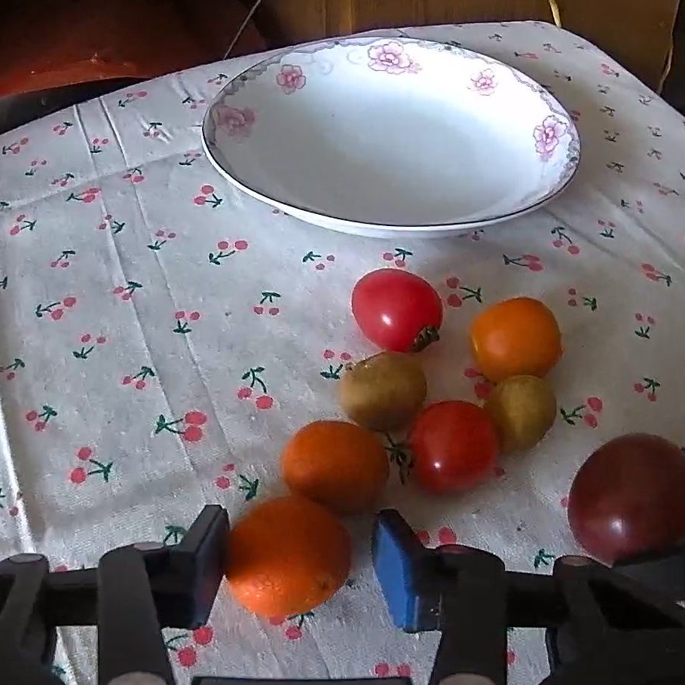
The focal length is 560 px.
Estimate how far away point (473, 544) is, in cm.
16.5
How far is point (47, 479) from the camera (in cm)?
18.0
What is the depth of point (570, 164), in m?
0.214
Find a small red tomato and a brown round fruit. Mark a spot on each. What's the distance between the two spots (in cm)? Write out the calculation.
Small red tomato: at (395, 307), depth: about 19.1 cm
Brown round fruit: at (382, 392), depth: about 17.5 cm
Offset in the image plane: about 3.0 cm
Depth offset = 19.1 - 17.5 = 1.6 cm
Distance = sqrt(offset in the image plane^2 + depth offset^2) = sqrt(3.0^2 + 1.6^2) = 3.4 cm
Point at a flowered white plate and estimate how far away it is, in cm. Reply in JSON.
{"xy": [382, 137], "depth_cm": 27.4}
